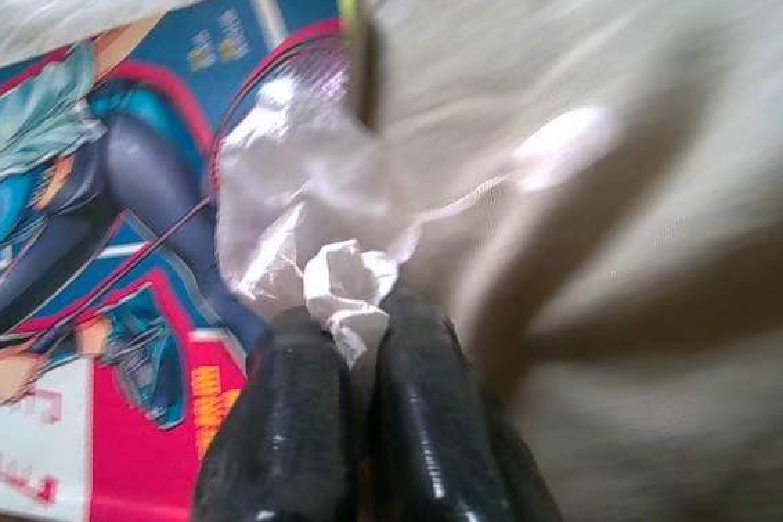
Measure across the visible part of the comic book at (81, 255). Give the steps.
Physical size ≈ 13.6 cm
Edge pixels: (32, 519), (125, 26)
Size in the image = √((125 − 32)² + (519 − 26)²) = 502 px
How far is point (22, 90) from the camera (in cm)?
17.6
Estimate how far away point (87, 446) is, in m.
0.125
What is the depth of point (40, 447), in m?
0.131
